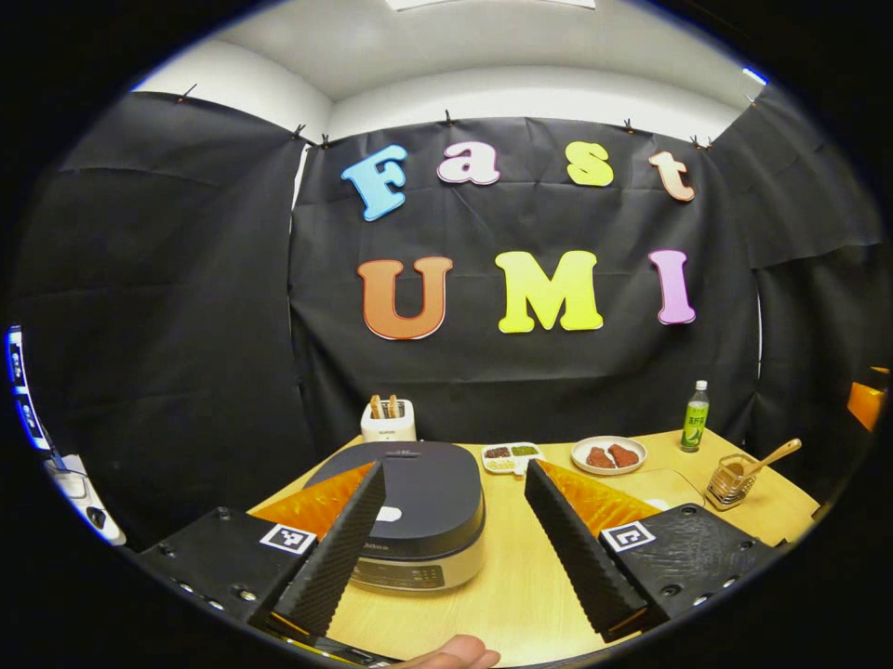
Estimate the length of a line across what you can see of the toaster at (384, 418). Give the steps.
Actual span: about 12.0 cm
Endpoints: (360, 419), (414, 417)
Span in the image = sqrt((414 - 360)^2 + (419 - 417)^2) = 54 px
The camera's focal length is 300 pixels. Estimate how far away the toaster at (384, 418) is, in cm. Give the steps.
Depth = focal length * actual span / span in the image = 300 * 12.0 / 54 = 66.7 cm
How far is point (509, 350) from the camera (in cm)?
93.7
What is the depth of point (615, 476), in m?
0.55
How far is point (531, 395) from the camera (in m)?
0.93
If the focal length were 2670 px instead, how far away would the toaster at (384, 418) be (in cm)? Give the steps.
Depth = focal length * actual span / span in the image = 2670 * 12.0 / 54 = 593.3 cm
